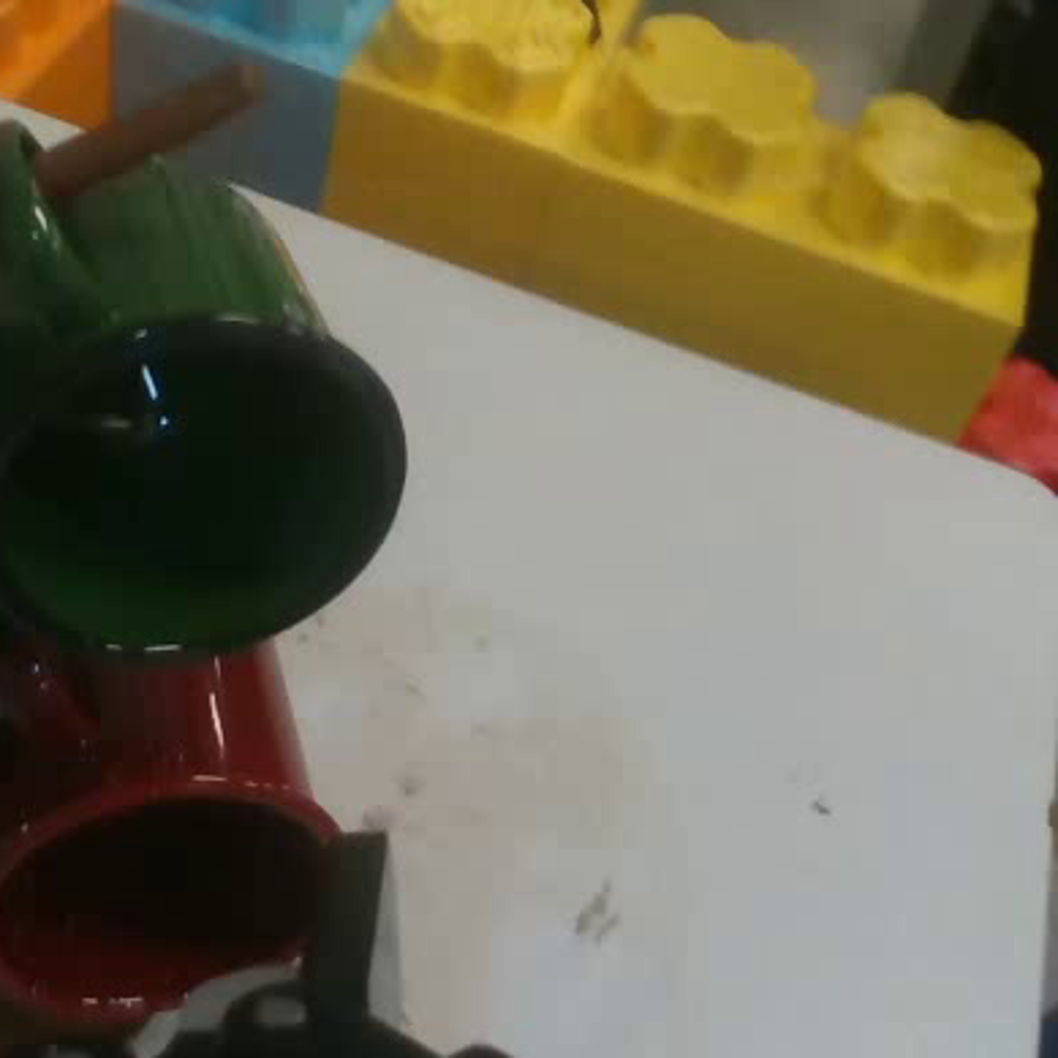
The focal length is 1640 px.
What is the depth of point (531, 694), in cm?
61.6
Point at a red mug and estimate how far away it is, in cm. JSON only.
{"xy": [156, 825], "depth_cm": 50.2}
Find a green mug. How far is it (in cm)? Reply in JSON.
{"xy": [191, 466], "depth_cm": 38.8}
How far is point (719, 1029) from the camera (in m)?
0.54
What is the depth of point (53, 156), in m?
0.30
